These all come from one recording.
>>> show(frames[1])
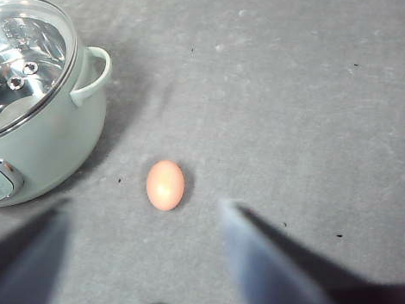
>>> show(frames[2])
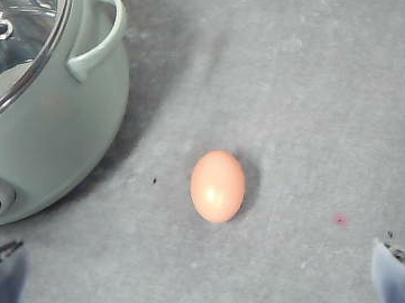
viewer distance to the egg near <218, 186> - 379 mm.
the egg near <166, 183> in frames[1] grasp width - 44 mm.
